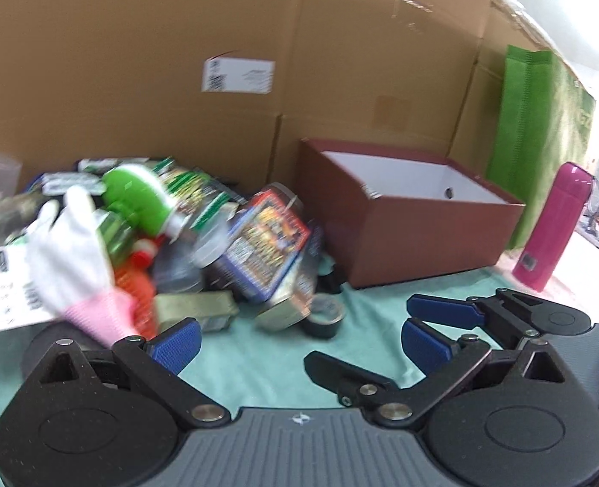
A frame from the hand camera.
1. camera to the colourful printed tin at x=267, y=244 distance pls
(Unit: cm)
27.0 cm
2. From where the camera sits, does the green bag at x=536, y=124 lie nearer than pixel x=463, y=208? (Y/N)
N
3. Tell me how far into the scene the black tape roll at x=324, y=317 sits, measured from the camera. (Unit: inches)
10.0 in
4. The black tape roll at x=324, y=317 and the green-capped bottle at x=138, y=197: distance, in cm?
17.4 cm
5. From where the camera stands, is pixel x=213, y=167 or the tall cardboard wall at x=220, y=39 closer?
the tall cardboard wall at x=220, y=39
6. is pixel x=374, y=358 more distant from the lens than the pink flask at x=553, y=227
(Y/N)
N
